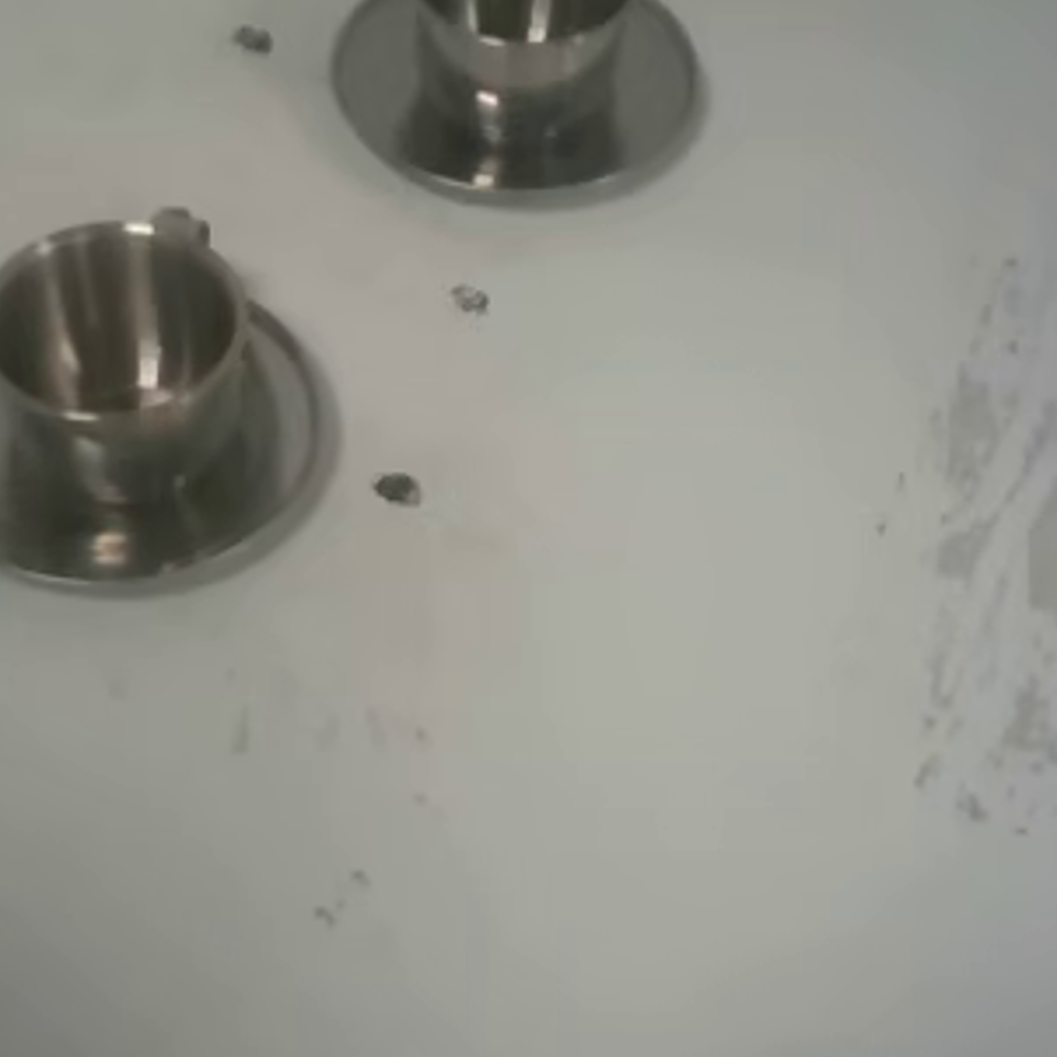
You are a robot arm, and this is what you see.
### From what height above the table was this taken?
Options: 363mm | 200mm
363mm

